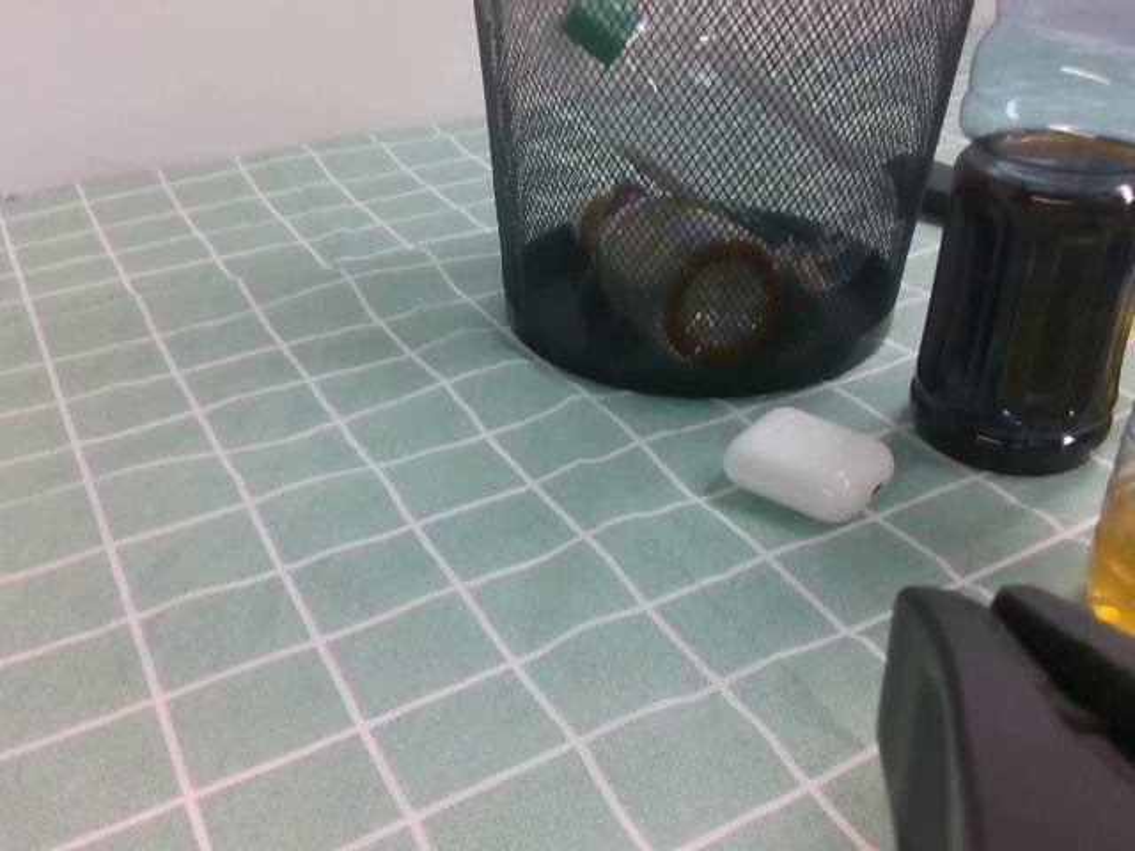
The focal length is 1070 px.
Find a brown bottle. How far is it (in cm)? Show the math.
Location: (1015, 389)
Edge pixels: (999, 470), (1065, 134)
Span in pixels = √((1065 − 999)² + (470 − 134)²) = 342 px
True span ≈ 11.8 cm
Depth = focal length × true span ÷ span in pixels = 1070 × 11.8 ÷ 342 = 36.9 cm
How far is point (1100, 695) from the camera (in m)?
0.088
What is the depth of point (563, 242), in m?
0.435
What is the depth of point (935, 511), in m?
0.374
